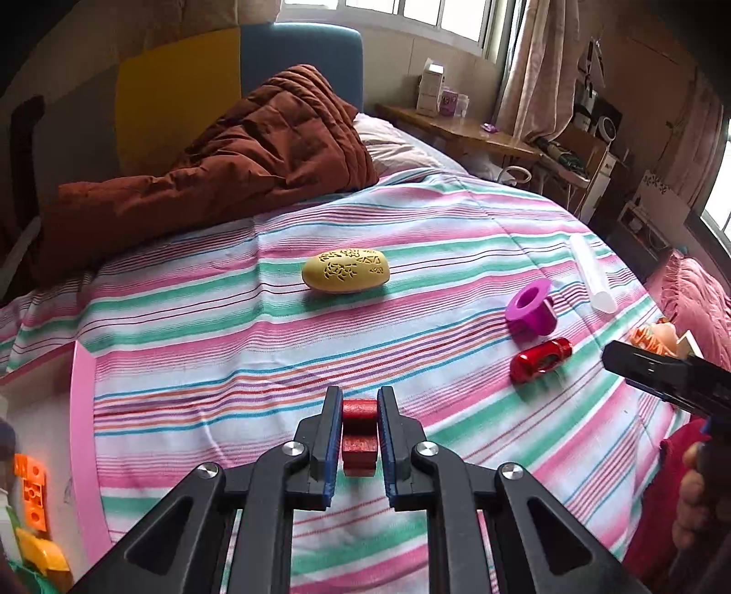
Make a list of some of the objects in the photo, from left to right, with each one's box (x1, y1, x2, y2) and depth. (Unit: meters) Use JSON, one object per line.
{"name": "brown quilt", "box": [34, 65, 378, 285], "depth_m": 0.326}
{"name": "yellow oval case", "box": [302, 248, 390, 293], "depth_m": 0.225}
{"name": "wooden desk", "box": [375, 104, 540, 165], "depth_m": 0.663}
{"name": "pink box", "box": [440, 89, 458, 117], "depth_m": 0.864}
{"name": "purple plastic cup", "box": [505, 278, 557, 336], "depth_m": 0.209}
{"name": "red cylinder", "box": [510, 337, 572, 383], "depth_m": 0.190}
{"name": "white plastic tube", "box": [569, 233, 618, 314], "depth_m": 0.280}

